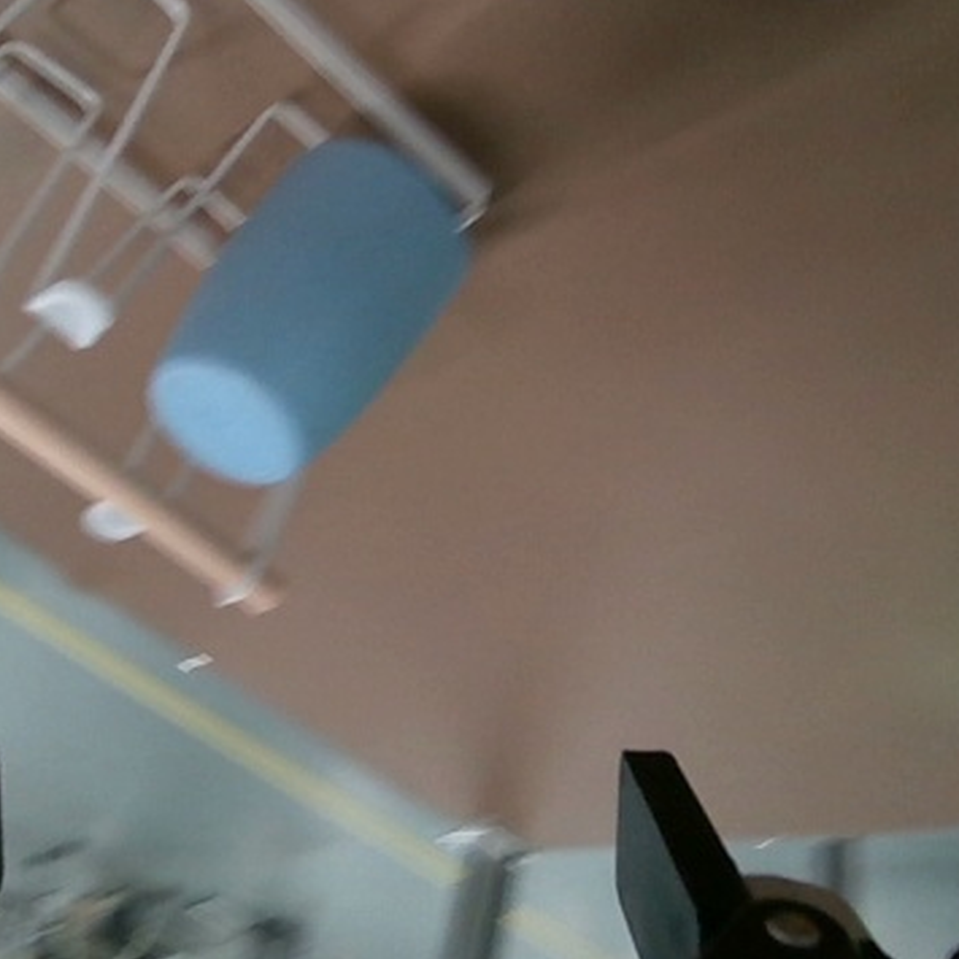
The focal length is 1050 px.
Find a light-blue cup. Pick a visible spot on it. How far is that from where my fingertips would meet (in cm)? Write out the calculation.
Where the fingertips would meet: pixel (315, 767), depth ≈ 16.4 cm
Light-blue cup: pixel (333, 279), depth ≈ 32.7 cm
Ahead = object depth - fingertip depth = 32.7 - 16.4 = 16.3 cm
Right of the fingertips ≈ -0.5 cm
Down from the fingertips ≈ -9.1 cm
Total distance = √(ahead² + right² + down²) = √(16.3² + (-0.5)² + (-9.1)²) = 18.7 cm
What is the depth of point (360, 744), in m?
0.901
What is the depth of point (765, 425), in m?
0.474
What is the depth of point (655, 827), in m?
0.127
